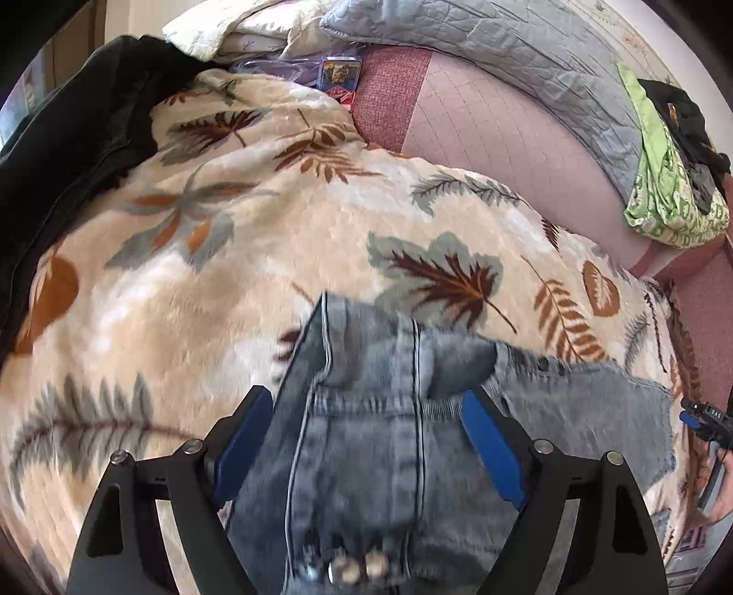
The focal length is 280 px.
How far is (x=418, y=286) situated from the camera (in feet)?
0.77

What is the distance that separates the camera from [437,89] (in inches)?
11.94

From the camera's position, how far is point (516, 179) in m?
0.38

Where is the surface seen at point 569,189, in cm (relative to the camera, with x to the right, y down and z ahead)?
(36.2, -22.2, 36.3)

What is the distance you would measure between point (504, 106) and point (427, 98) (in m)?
0.12

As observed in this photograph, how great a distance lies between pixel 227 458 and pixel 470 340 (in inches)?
7.06

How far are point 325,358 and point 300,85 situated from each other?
397mm

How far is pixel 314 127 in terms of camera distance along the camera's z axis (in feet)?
0.98

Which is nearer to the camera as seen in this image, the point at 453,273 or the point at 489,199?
the point at 453,273

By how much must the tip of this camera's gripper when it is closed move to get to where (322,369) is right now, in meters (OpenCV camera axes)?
(-0.025, -0.003, 0.031)

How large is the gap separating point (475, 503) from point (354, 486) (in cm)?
7.0

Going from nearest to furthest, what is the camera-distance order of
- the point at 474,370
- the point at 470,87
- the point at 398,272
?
the point at 474,370, the point at 398,272, the point at 470,87

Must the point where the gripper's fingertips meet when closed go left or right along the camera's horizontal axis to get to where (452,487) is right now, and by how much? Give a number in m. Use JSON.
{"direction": "right", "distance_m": 0.052}

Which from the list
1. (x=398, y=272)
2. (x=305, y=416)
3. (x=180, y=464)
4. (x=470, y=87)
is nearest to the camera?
(x=180, y=464)

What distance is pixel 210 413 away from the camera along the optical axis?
140mm

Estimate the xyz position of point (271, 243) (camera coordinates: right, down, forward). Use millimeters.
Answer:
(-75, -57, 212)

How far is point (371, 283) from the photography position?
0.731ft

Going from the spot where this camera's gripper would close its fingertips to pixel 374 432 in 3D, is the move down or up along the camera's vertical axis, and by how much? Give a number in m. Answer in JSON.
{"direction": "down", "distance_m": 0.032}

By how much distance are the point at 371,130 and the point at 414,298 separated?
0.31m

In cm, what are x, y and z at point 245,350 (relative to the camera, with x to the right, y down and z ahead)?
(-7.6, 2.3, 16.7)

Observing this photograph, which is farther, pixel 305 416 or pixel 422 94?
pixel 422 94

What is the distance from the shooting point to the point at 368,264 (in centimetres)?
23.2

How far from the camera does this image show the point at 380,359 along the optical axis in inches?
6.85

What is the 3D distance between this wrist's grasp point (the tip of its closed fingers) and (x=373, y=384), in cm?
3.5

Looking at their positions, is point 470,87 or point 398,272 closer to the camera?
point 398,272

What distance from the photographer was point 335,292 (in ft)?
0.69

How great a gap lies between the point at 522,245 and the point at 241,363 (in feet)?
1.09
